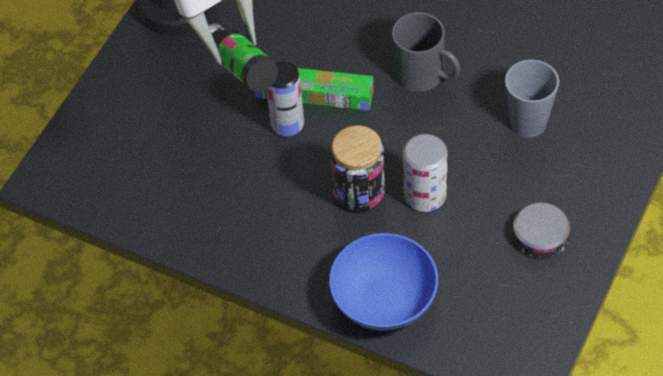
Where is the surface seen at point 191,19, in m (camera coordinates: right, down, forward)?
(-0.189, -0.226, 2.287)

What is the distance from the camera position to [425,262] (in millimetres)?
2531

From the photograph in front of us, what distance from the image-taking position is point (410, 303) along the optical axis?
253.2 centimetres

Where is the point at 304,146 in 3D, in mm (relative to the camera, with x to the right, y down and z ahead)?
(-43, -66, 2707)

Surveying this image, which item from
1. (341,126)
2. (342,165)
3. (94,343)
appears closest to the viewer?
(342,165)

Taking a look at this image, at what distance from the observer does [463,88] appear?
275.8 centimetres

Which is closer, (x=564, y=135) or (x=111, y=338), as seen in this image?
(x=564, y=135)

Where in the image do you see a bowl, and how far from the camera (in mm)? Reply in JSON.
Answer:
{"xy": [383, 281], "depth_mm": 2557}

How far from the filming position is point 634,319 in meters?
3.32

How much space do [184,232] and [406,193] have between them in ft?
1.15

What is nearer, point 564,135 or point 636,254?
point 564,135

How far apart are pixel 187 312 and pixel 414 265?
3.051 feet

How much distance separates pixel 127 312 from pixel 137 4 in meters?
0.77

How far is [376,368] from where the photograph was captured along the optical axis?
10.777 ft

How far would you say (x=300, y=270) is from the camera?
257.8cm

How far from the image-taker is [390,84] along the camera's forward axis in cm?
276.9

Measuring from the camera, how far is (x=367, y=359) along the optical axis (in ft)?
10.81

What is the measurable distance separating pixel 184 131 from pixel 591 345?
1010mm
